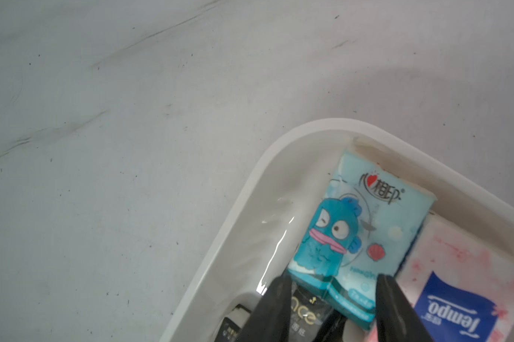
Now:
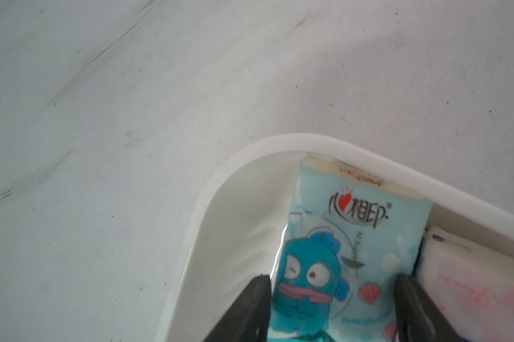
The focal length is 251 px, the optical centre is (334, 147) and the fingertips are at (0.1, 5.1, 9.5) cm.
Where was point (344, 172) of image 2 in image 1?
[374, 162]
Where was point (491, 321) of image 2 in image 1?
[466, 271]
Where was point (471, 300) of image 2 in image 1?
[454, 256]
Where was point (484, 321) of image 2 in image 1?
[461, 271]
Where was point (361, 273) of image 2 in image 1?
[372, 235]
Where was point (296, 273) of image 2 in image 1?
[325, 224]
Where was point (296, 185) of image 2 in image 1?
[340, 160]
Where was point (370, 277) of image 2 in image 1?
[378, 240]
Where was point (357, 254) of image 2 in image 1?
[372, 220]
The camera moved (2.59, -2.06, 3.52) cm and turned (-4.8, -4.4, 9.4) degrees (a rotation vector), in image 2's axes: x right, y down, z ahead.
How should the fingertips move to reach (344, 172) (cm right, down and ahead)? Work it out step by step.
Match in image 1: (374, 162)
Lens distortion: small
Corrected for the turn = (374, 162) rotated by (4.8, 4.4, -9.4) degrees = (394, 133)
Disparity in x = 394 - 344 = 50 px
Pixels from centre = 394 - 334 = 60 px
Depth = (focal length · move right - pixels from centre · move ahead) / disparity = (251 · 2.59 - 60 · 3.52) / 50 = (650.09 - 211.2) / 50 = 438.89 / 50 = 8.8 cm
Right of the camera = (x - centre x) · depth / focal length = (344 - 334) · 8.8 / 251 = 0.4 cm
Down from the camera = (y - centre y) · depth / focal length = (172 - 147) · 8.8 / 251 = 0.9 cm
Offset = (right, down, depth) - fingertips = (0.4, 0.9, 8.8) - (0.1, 5.1, 9.5) = (0.3, -4.2, -0.7) cm
Between the fingers? no
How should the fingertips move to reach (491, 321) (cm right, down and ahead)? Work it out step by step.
Match in image 1: (466, 271)
Lens distortion: small
Corrected for the turn = (466, 271) rotated by (4.8, 4.4, -9.4) degrees = (504, 226)
Disparity in y = 226 - 321 = -95 px
Pixels from centre = 226 - 147 = 79 px
Depth = (focal length · move down - pixels from centre · move ahead) / disparity = (251 · (-2.06) - 79 · 3.52) / (-95) = (-517.06 - 278.08) / (-95) = -795.14 / (-95) = 8.4 cm
Right of the camera ≈ 5.3 cm
Down from the camera ≈ 5.4 cm
Offset = (right, down, depth) - fingertips = (5.3, 5.4, 8.4) - (0.1, 5.1, 9.5) = (5.2, 0.3, -1.1) cm
Between the fingers? no
